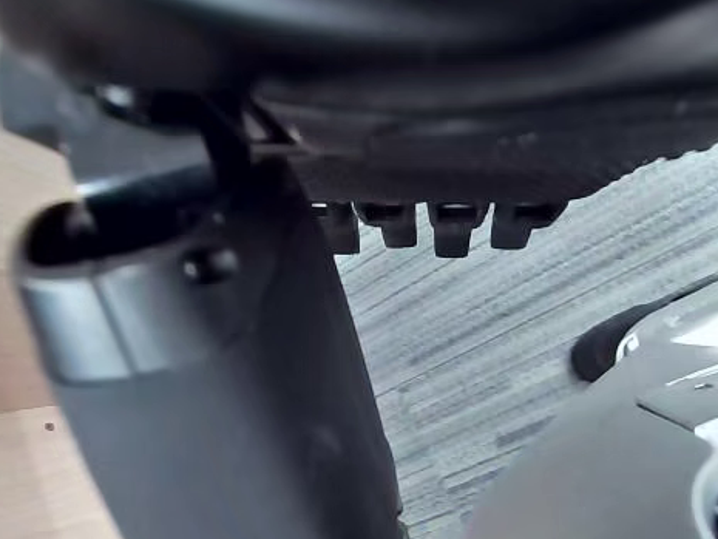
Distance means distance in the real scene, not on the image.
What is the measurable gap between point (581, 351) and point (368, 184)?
0.529 metres

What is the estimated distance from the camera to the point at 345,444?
0.062m

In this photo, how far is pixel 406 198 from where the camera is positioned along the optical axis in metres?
0.085

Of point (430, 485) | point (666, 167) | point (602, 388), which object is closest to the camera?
point (602, 388)

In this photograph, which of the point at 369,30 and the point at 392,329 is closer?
the point at 369,30

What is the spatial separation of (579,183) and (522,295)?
0.519 meters

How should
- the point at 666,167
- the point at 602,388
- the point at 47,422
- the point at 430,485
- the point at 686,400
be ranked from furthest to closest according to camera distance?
the point at 47,422 → the point at 430,485 → the point at 666,167 → the point at 602,388 → the point at 686,400

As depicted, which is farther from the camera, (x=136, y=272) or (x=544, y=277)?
(x=544, y=277)

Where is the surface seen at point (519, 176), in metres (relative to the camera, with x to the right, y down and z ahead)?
(0.026, -0.015, 0.075)

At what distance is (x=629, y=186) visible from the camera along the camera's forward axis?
524 mm

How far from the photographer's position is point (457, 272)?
0.607m

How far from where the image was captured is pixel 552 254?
55.6cm

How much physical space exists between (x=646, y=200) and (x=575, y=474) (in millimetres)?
524

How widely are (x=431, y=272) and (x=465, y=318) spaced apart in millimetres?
78

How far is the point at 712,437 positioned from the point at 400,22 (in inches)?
4.02

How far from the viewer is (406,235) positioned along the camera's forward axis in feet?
0.503

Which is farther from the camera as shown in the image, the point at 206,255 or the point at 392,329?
the point at 392,329

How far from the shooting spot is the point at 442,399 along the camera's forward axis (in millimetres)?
600

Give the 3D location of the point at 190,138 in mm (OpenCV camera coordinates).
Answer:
(-18, -14, 54)

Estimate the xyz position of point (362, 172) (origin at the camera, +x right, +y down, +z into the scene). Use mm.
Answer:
(1, -15, 72)

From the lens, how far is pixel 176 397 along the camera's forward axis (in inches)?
2.01

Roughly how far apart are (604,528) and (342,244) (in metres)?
0.092

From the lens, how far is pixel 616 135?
6.1 centimetres
